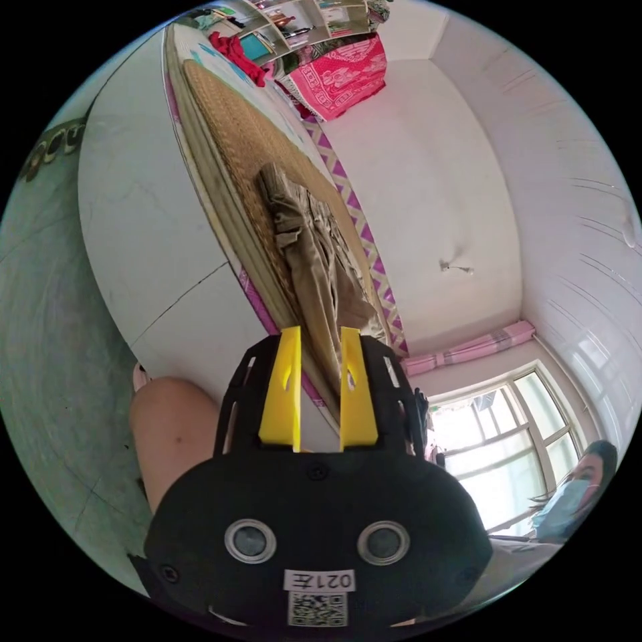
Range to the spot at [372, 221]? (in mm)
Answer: about 2087 mm
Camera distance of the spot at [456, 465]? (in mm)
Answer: about 1468 mm
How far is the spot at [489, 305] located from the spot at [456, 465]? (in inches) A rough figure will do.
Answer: about 92 in
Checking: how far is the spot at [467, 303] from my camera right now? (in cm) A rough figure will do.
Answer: about 233 cm
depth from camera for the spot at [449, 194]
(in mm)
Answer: about 1678 mm
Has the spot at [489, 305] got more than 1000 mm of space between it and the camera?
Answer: yes
